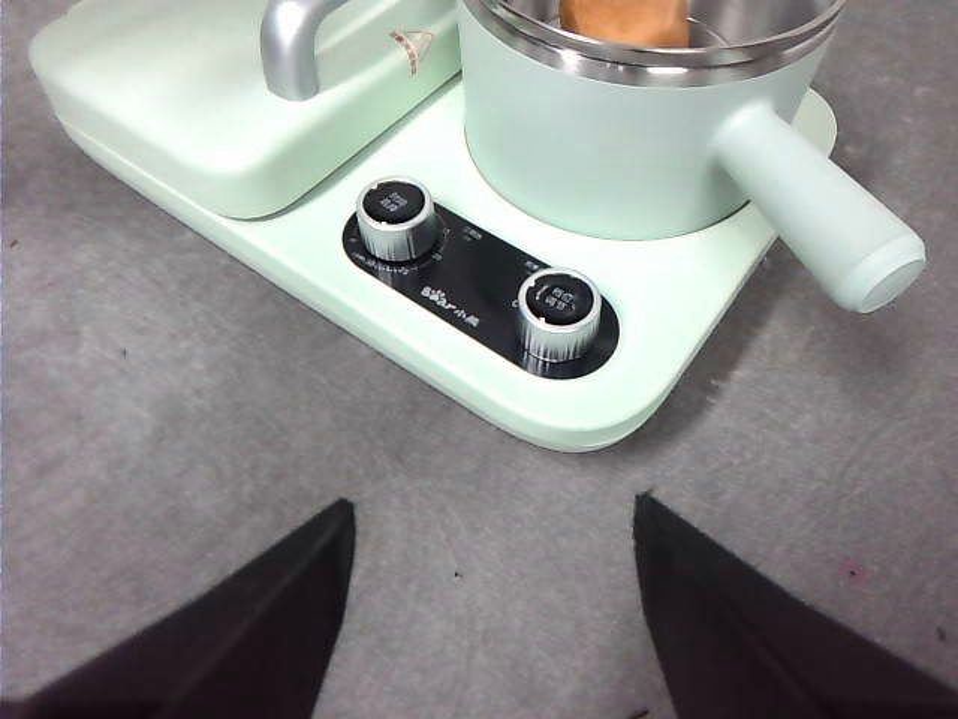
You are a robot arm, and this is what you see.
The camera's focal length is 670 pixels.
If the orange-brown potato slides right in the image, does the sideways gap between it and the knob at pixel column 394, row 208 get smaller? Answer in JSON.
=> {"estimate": "no"}
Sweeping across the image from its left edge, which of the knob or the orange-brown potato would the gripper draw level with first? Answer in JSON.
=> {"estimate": "the knob"}
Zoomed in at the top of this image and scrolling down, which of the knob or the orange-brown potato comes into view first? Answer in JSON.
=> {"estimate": "the orange-brown potato"}
